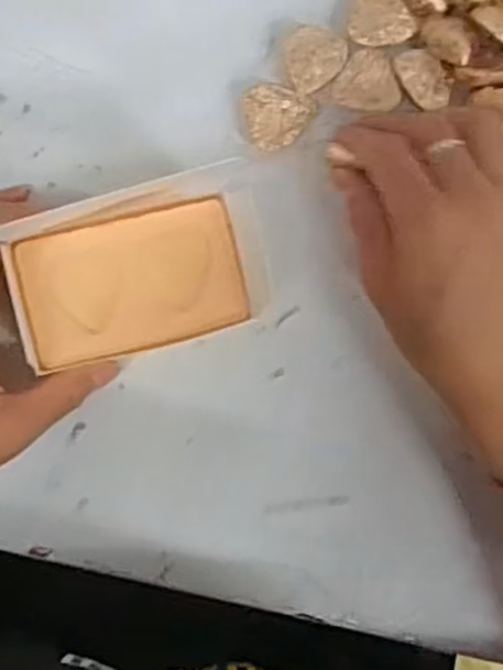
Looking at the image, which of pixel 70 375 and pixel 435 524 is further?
pixel 435 524

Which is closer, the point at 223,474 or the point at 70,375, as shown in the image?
the point at 70,375

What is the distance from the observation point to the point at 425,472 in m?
0.394

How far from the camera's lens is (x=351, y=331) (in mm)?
391

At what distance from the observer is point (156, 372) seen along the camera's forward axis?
1.230 ft

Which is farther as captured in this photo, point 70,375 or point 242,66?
point 242,66

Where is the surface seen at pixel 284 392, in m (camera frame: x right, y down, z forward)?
(0.016, 0.027, 0.389)

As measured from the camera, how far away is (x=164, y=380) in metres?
0.376

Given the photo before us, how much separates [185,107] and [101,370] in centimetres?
13.4

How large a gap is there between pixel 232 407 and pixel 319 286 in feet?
0.237

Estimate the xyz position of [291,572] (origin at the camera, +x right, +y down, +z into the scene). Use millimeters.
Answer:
(18, 112, 389)

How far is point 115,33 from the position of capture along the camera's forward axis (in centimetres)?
37.0

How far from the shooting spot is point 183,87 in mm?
379

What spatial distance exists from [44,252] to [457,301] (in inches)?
6.79

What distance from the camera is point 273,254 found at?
0.383 meters

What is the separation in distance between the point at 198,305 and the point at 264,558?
12.8 centimetres

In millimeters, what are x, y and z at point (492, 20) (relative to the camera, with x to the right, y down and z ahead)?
(116, -152, 376)

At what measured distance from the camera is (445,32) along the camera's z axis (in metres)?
0.383

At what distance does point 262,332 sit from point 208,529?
9.6cm

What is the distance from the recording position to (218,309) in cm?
35.5

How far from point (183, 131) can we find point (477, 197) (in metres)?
0.143
